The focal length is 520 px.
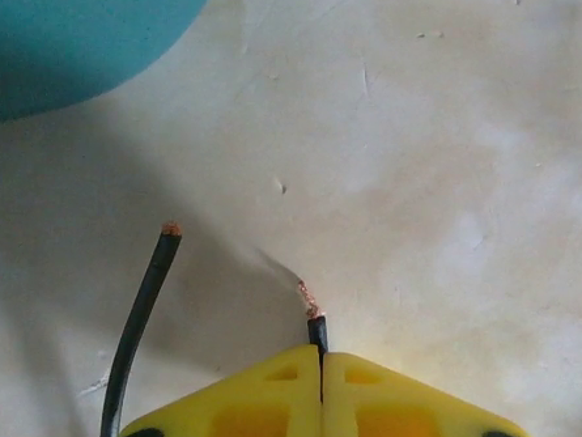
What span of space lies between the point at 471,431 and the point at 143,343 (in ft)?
0.20

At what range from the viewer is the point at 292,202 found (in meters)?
0.10

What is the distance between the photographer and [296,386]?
3.05 inches

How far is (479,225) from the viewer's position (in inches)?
3.71

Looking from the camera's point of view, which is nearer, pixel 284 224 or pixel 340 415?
pixel 340 415

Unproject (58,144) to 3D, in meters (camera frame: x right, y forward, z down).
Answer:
(-0.045, 0.102, -0.014)

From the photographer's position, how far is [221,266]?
0.10m

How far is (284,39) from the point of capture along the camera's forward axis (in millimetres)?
98

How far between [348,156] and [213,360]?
1.81 inches

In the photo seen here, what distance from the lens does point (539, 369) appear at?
9.3 cm

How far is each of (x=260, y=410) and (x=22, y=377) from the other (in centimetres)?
5.5

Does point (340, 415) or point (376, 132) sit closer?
point (340, 415)

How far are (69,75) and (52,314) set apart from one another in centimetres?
4.8

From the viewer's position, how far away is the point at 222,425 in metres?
0.07

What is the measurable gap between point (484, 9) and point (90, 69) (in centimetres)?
7.1

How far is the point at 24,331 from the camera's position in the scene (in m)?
0.10

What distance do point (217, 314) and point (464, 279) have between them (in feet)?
0.15

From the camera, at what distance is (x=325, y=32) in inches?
3.82

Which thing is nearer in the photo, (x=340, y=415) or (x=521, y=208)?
(x=340, y=415)

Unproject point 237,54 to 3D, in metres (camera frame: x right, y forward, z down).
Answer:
(-0.010, 0.098, -0.032)

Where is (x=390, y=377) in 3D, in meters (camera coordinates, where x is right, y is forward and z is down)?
(0.015, 0.080, 0.024)
